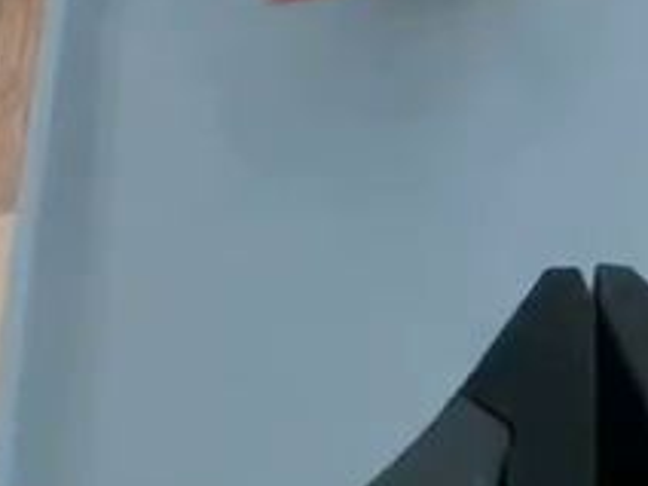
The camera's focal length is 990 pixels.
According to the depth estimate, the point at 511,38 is 42.8 cm from the camera.
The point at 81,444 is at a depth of 38.1 cm.
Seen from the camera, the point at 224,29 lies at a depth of 47.0 cm.
